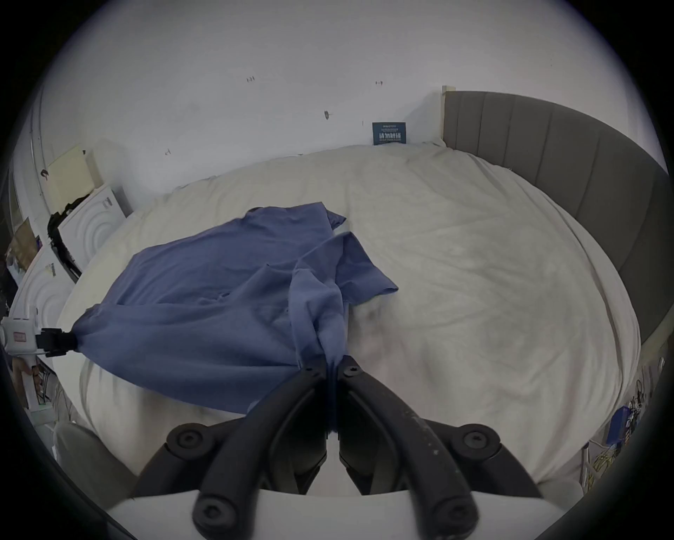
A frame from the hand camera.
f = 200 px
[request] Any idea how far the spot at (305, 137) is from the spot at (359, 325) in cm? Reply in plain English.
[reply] The spot at (305, 137) and the spot at (359, 325) are 99.1 centimetres apart.
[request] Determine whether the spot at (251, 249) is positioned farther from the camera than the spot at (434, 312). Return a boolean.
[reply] True
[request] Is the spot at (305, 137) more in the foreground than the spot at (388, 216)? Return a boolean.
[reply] False
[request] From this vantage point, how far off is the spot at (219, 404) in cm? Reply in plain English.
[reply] The spot at (219, 404) appears at a camera distance of 13.2 centimetres.
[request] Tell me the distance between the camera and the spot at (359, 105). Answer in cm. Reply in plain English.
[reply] Seen from the camera, the spot at (359, 105) lies at a depth of 74.9 centimetres.
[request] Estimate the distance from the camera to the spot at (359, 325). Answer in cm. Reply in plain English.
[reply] The spot at (359, 325) appears at a camera distance of 21.0 centimetres.
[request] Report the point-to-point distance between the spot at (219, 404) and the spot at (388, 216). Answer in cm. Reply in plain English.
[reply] The distance of the spot at (219, 404) from the spot at (388, 216) is about 35.7 centimetres.
